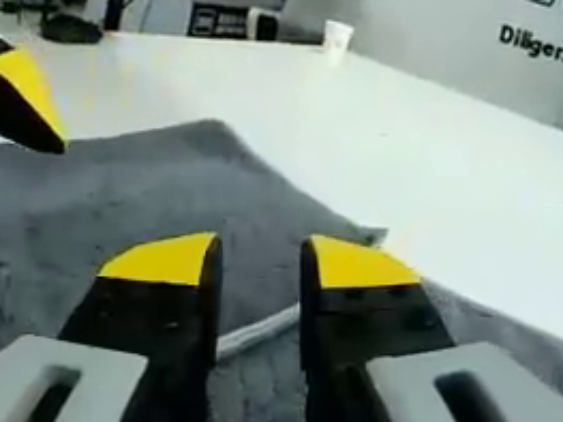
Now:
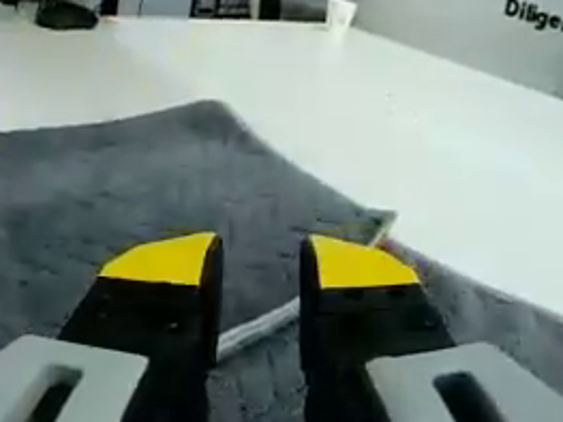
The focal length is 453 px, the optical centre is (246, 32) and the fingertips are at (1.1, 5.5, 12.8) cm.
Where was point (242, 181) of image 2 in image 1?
[243, 196]
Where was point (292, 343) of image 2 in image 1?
[291, 346]
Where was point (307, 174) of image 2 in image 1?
[303, 193]
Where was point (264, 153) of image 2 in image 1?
[264, 171]
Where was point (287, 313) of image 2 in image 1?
[287, 318]
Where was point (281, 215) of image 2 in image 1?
[279, 229]
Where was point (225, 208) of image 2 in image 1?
[227, 222]
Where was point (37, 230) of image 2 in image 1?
[53, 236]
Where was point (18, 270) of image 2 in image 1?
[36, 274]
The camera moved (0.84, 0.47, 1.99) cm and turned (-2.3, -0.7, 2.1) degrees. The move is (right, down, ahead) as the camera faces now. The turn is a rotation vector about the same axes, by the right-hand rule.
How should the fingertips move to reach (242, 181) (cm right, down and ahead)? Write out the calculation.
Same point in image 1: (243, 196)
Lens distortion: small
Without the rotation = (243, 196) rotated by (2.3, 0.7, -2.1) degrees = (254, 176)
Shift in x = 254 - 242 = 12 px
Pixels from centre = 254 - 246 = 8 px
Depth = (focal length * move right - pixels from centre * move ahead) / shift = (453 * 0.84 - 8 * 1.99) / 12 = (380.52 - 15.92) / 12 = 364.6 / 12 = 30.4 cm
Right of the camera ≈ -0.3 cm
Down from the camera ≈ 10.3 cm
From the fingertips = (right, down, depth) - fingertips = (-0.3, 10.3, 30.4) - (1.1, 5.5, 12.8) = (-1.4, 4.8, 17.6) cm
Would the fingertips close on that exact spot? no
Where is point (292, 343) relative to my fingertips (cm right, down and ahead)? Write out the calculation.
Same point in image 1: (291, 346)
Lens distortion: too large to triangulate
Depth by eye ≈ 17.0 cm
Right of the camera ≈ 2.1 cm
Down from the camera ≈ 14.2 cm
From the fingertips = (right, down, depth) - fingertips = (2.1, 14.2, 17.0) - (1.1, 5.5, 12.8) = (1.0, 8.7, 4.2) cm
Would the fingertips close on that exact spot? no
